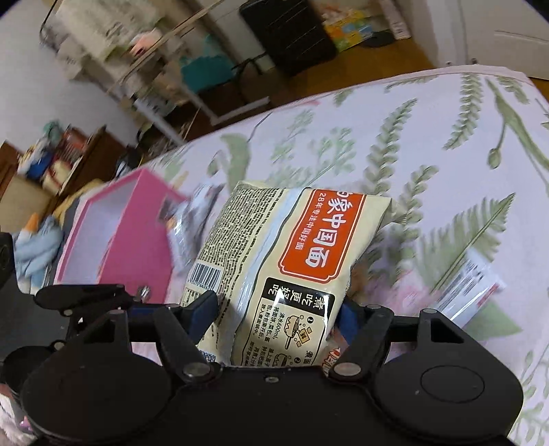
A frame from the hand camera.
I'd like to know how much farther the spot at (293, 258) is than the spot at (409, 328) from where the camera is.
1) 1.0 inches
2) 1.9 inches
2
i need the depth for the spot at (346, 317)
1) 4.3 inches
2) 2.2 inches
1
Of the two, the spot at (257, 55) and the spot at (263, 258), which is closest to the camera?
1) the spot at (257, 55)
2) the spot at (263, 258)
2
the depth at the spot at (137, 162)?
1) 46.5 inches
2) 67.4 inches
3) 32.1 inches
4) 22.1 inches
1
